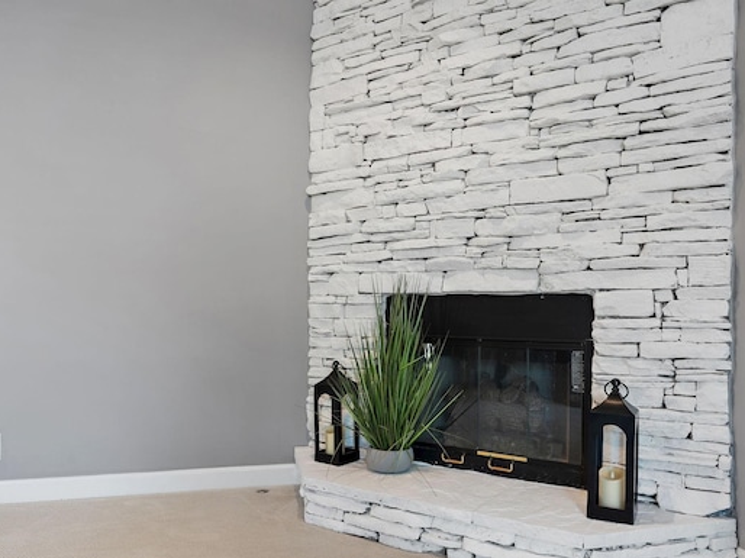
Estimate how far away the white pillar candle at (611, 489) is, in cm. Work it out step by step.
Edges: (612, 464), (611, 508)
Actual size ≈ 14.6 cm
Size in the image = sqrt((612 - 611)^2 + (508 - 464)^2) = 44 px
Focal length ≈ 690 px
Depth = focal length * actual size / size in the image = 690 * 14.6 / 44 = 229.0 cm
